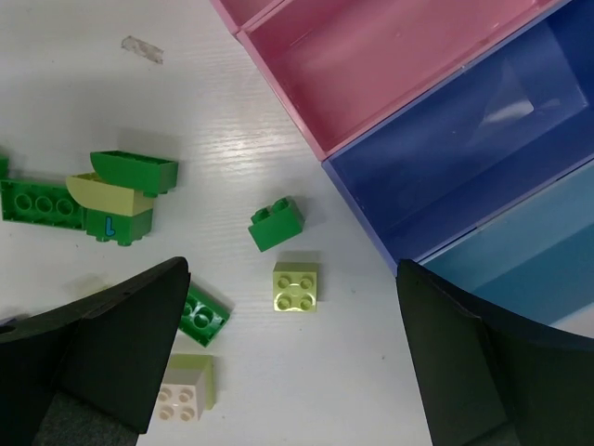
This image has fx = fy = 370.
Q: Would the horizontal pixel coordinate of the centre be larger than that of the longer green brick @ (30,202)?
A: yes
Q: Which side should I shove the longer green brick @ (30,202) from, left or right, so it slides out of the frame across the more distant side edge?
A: left
